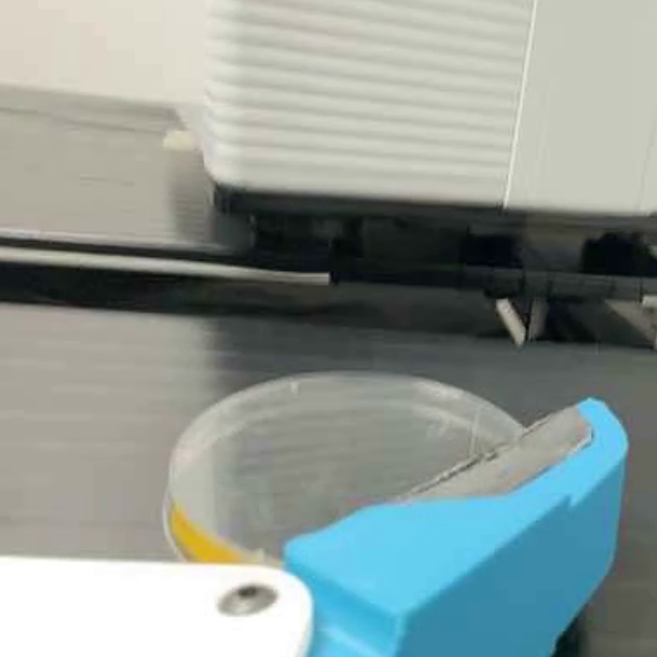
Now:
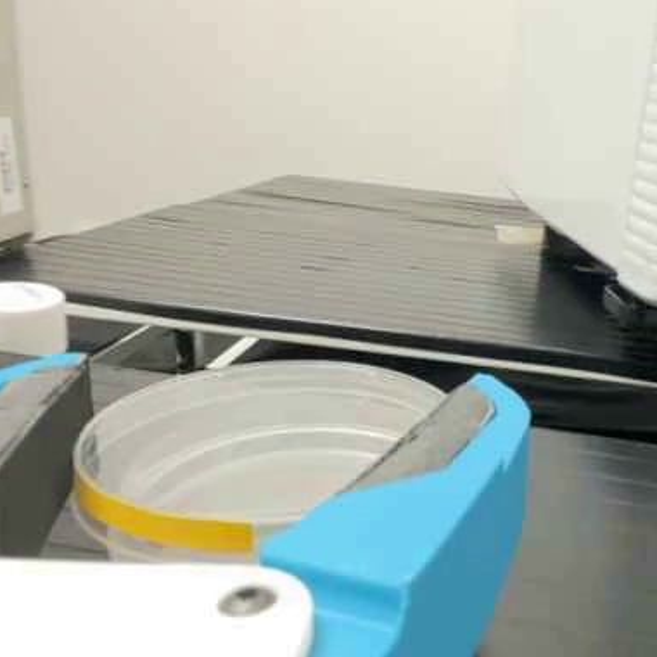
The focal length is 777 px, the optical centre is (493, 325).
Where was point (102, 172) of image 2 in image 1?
out of view
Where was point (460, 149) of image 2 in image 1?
[145, 50]
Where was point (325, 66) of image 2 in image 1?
out of view
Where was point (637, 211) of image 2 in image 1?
[206, 94]
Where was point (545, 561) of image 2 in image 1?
[9, 427]
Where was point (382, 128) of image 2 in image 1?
[50, 25]
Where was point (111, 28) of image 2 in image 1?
out of view
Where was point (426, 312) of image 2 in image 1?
[25, 212]
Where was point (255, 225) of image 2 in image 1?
out of view
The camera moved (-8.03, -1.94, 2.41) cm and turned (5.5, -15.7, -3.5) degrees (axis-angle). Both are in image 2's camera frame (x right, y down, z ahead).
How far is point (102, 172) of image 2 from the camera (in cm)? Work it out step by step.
In image 1: out of view, so can't triangulate
Depth ≈ 104.3 cm
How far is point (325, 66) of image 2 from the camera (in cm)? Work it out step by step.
In image 1: out of view, so can't triangulate
Depth ≈ 97.7 cm
